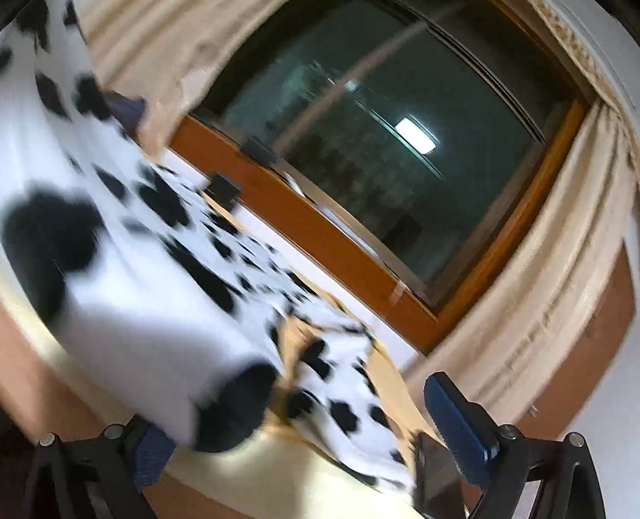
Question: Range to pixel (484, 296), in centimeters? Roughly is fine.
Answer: 79 cm, roughly.

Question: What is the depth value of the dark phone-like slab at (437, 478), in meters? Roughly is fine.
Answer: It's about 0.20 m away.

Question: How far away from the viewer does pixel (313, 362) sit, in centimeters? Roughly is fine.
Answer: 25 cm or so.

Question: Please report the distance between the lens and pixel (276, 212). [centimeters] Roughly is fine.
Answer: That's 75 cm.

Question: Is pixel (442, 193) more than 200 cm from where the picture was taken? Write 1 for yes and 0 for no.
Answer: 0

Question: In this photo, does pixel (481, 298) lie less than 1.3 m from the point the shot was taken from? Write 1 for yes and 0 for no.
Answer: 1

